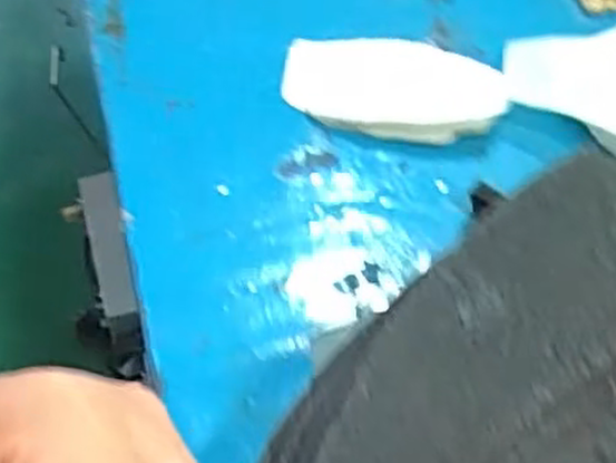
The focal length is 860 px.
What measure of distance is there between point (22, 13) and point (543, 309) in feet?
5.070

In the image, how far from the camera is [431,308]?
0.815ft

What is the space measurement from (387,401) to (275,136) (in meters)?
0.210

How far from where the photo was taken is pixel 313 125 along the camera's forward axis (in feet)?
1.384

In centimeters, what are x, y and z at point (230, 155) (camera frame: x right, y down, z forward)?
(-3.8, -3.7, 41.2)

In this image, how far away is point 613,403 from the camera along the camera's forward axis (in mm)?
232

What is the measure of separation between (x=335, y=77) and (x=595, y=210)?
0.637 ft

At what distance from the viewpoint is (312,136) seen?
419mm

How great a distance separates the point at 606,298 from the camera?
247 mm

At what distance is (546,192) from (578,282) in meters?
0.029

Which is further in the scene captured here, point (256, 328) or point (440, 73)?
point (440, 73)

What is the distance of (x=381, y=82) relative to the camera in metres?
0.430

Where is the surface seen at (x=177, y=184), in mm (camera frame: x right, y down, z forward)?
(-62, -22, 403)

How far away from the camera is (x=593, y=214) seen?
0.864 feet

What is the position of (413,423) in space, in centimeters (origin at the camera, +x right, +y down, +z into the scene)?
(2.7, 4.9, 22.9)

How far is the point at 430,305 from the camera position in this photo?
25.0cm

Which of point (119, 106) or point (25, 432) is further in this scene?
point (119, 106)

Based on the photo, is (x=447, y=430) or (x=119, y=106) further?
(x=119, y=106)

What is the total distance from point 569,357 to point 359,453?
6.1 centimetres

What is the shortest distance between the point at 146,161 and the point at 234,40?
9.4 centimetres

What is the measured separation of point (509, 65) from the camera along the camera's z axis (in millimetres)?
439

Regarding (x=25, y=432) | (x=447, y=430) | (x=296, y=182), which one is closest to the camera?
(x=25, y=432)

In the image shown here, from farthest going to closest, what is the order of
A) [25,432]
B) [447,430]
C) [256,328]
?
[256,328], [447,430], [25,432]
